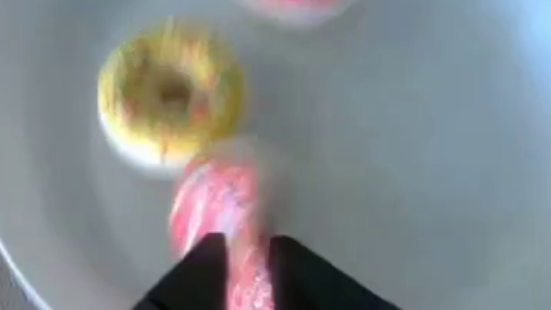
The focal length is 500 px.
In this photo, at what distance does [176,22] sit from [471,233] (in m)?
0.123

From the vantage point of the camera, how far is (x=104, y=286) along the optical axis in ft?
0.471

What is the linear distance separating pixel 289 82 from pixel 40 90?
85 millimetres

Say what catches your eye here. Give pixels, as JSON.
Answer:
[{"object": "small pink donut", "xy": [232, 235]}]

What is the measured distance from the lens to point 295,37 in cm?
18.3

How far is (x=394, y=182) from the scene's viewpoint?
167mm

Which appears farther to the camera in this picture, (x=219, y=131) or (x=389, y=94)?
(x=389, y=94)

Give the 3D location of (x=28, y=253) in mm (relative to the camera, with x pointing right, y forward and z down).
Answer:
(-72, 138, 29)

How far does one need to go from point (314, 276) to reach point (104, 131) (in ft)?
0.355

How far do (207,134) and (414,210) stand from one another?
69 mm

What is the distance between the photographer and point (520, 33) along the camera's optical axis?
0.568 ft

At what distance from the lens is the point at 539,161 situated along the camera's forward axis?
16.3cm

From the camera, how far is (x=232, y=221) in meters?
0.141

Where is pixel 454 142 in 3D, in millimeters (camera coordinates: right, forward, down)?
(58, 172, -4)

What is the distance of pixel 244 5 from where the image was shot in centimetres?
18.6

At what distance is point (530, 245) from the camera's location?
153 millimetres
